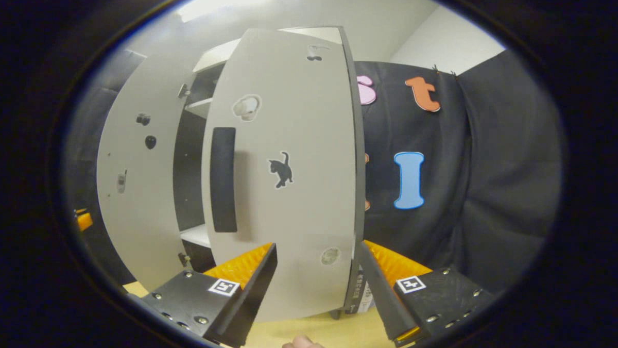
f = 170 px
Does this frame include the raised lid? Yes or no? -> No
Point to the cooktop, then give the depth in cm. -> Not in frame
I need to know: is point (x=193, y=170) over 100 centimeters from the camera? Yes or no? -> No
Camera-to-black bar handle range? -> Approx. 20.6 centimeters
